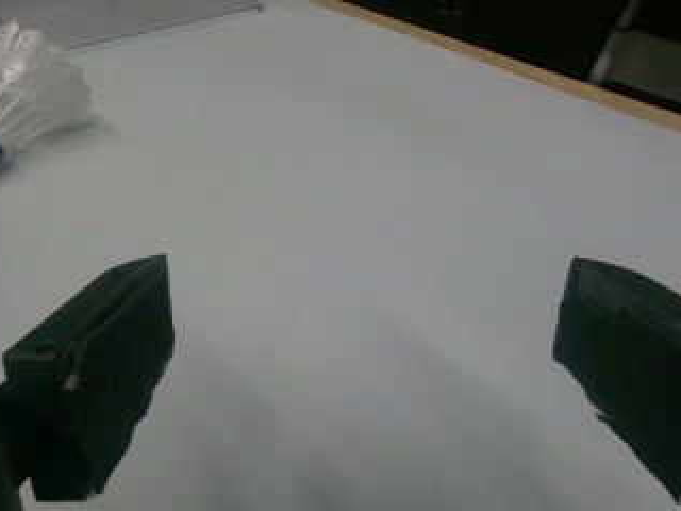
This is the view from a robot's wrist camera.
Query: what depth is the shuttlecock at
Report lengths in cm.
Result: Roughly 22.2 cm.
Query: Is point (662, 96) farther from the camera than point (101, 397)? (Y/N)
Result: Y.
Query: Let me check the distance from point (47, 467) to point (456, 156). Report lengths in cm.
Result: Roughly 27.5 cm.
